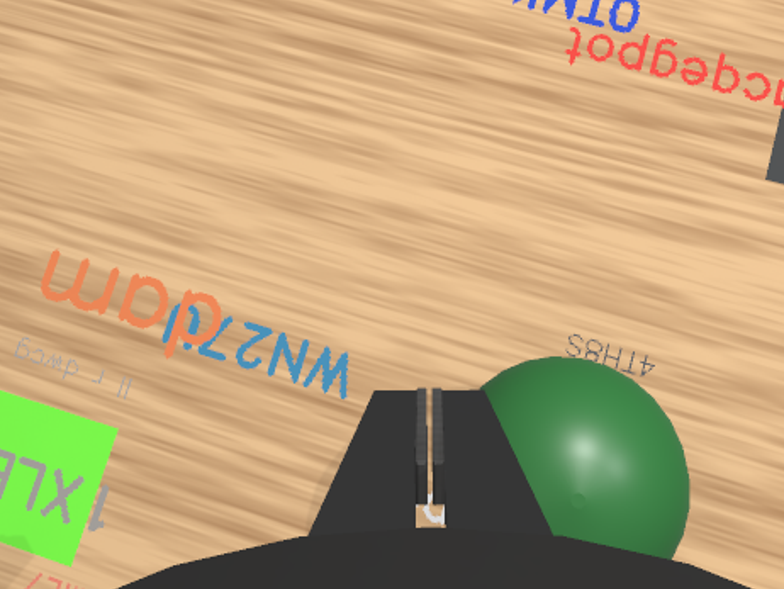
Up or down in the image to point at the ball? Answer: Down.
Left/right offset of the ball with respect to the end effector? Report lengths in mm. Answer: 40 millimeters right.
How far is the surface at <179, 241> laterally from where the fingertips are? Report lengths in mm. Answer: 86 millimeters left.
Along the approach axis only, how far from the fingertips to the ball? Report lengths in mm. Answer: 57 millimeters.
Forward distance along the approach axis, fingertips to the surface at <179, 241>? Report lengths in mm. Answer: 149 millimeters.
